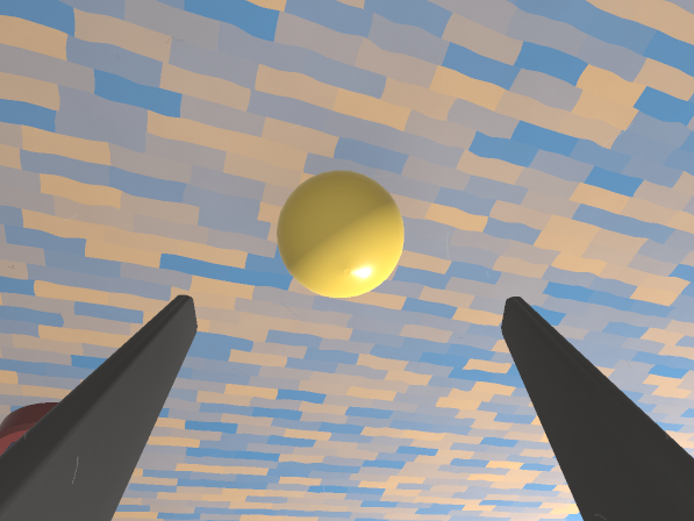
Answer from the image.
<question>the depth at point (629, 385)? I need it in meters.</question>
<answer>0.394 m</answer>
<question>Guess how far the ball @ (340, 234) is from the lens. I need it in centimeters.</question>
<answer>19.9 cm</answer>
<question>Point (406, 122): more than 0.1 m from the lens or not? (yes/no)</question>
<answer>yes</answer>
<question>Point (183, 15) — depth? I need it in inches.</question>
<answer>7.8 in</answer>
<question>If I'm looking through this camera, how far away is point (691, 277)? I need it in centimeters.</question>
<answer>32.4 cm</answer>
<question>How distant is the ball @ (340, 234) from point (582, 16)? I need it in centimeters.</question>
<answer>16.3 cm</answer>
